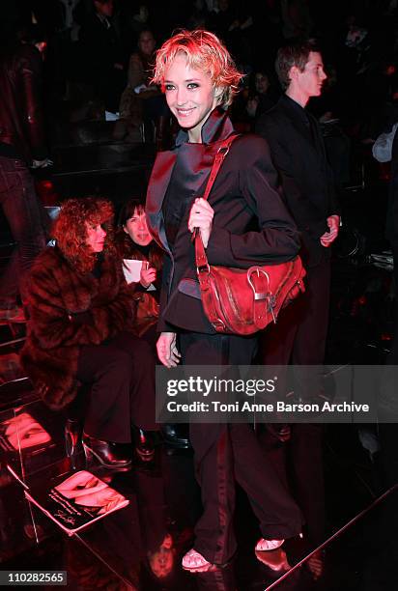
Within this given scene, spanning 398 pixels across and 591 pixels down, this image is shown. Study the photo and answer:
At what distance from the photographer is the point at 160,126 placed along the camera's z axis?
6645 mm

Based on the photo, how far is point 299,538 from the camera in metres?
2.35

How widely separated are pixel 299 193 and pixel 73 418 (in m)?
1.64

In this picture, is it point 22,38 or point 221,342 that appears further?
point 22,38

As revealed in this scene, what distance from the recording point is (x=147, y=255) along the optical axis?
355 centimetres

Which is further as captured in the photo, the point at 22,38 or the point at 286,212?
the point at 22,38

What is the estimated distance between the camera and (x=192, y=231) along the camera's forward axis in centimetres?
178

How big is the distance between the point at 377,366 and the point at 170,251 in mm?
2402

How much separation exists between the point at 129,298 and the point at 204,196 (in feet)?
4.61

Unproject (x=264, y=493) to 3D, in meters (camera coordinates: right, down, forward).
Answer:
(0.23, 0.72, 2.08)

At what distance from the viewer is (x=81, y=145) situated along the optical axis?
22.6ft

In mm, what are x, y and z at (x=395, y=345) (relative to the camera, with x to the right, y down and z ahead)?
(1189, 301, 3500)

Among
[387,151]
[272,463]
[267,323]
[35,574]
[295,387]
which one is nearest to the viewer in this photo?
[267,323]

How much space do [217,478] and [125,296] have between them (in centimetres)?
134

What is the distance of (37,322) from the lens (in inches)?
110

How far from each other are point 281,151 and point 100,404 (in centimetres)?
155

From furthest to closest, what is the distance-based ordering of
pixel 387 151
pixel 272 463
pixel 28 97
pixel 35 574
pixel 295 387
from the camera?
pixel 387 151, pixel 28 97, pixel 295 387, pixel 272 463, pixel 35 574

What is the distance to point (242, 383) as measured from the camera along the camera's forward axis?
7.54 feet

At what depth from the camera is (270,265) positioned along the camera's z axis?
5.95ft

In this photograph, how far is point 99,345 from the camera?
2.93 meters

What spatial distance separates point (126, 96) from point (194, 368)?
5991mm

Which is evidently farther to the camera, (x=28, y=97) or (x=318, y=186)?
(x=28, y=97)

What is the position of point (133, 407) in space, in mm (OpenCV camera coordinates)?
(-337, 576, 2986)
